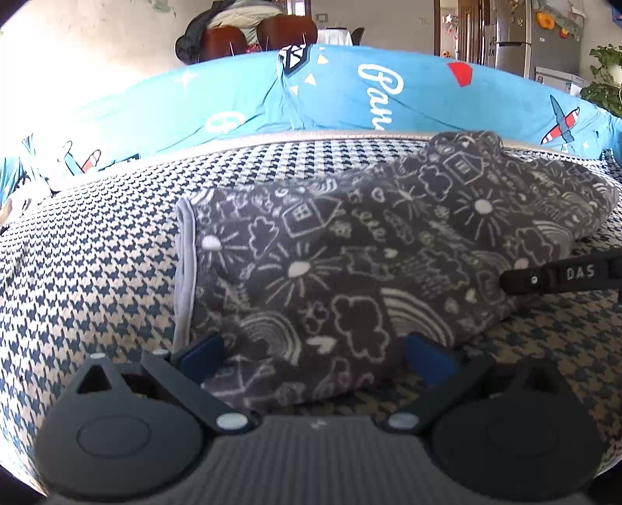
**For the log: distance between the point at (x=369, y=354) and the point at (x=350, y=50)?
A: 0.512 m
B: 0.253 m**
A: 0.512 m

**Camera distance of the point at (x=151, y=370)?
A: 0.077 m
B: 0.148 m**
A: 0.077 m

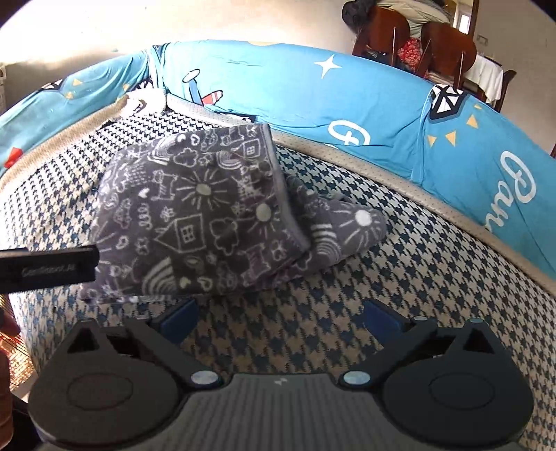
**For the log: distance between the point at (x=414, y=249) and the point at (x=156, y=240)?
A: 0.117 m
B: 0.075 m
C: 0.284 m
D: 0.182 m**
C: 0.284 m

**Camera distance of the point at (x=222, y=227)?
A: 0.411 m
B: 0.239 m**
B: 0.239 m

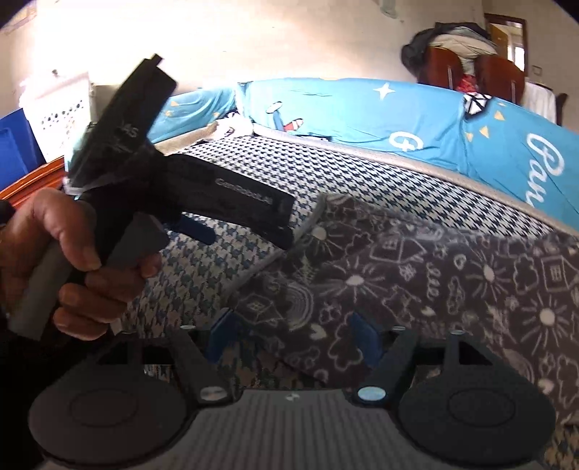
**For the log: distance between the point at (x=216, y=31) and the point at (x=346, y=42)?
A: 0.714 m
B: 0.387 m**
A: 0.714 m

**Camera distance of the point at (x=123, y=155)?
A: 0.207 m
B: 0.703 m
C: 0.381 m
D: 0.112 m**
D: 0.112 m

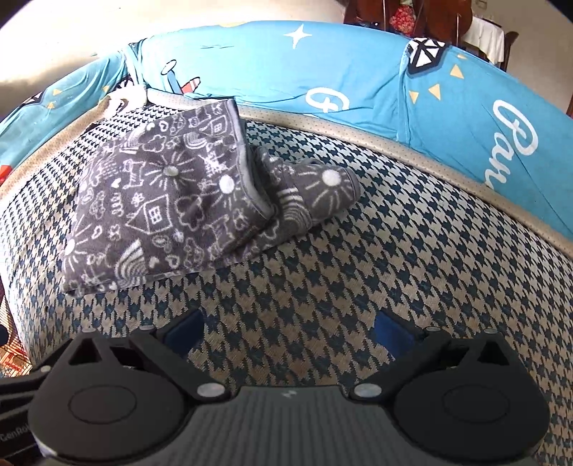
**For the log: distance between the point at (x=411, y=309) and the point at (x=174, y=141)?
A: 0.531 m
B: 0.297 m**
B: 0.297 m

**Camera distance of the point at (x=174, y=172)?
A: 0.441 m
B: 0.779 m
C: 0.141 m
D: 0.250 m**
D: 0.250 m

